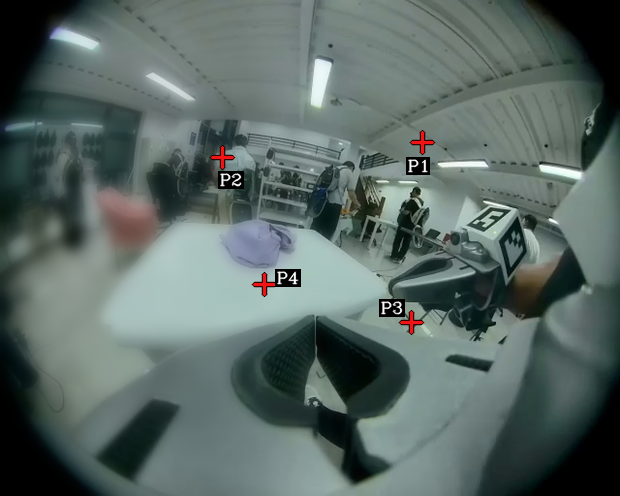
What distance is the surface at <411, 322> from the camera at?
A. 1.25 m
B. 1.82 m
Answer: A
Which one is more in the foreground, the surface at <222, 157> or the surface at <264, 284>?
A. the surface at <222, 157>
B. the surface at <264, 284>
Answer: B
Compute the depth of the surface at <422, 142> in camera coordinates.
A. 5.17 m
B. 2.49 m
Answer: B
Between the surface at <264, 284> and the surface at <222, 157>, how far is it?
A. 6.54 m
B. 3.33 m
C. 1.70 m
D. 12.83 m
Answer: C
